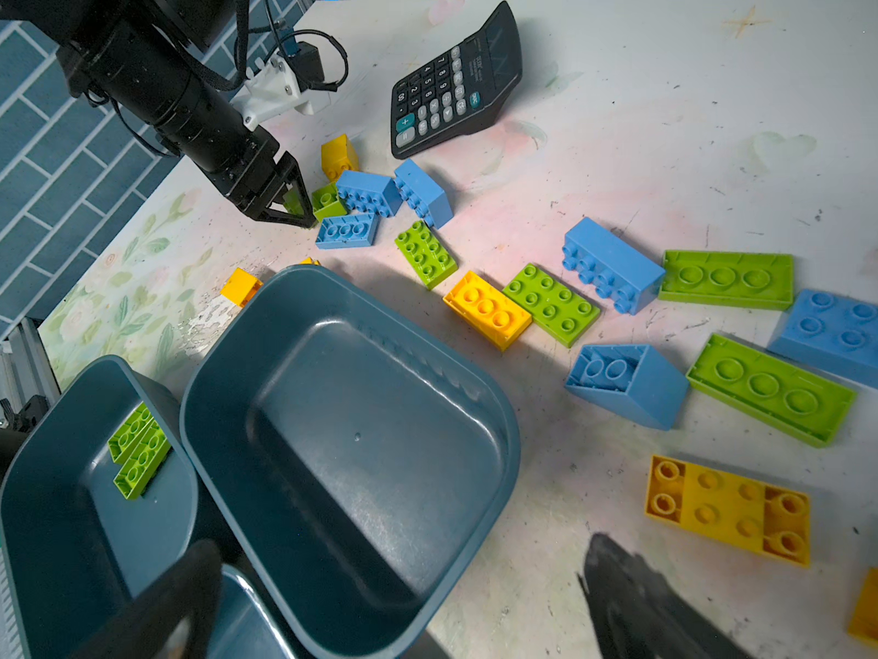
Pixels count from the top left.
Prompt: Horizontally in the photo, is the path from the green brick at column 798, row 401 to the yellow brick at column 476, row 300 to the right or to the left?
Response: left

Prompt: If someone dragged the green brick at column 798, row 401 to the yellow brick at column 476, row 300, would that drag bring the object closer to the camera or farther from it?
Response: farther

Prompt: Does the yellow brick at column 476, row 300 come in narrower than 13 millimetres? Yes or no?
Response: No.

Prompt: Getting the light blue lego at column 625, row 278 to the yellow brick at column 476, row 300 means moving it which way on screen, right or left?
Response: left

Prompt: The direction from the green brick at column 798, row 401 to the light blue lego at column 625, row 278 in the image: down or up?
Response: up

Prompt: To be placed on the yellow brick at column 476, row 300, does the green brick at column 798, row 401 have to go down or up in the frame?
Response: up

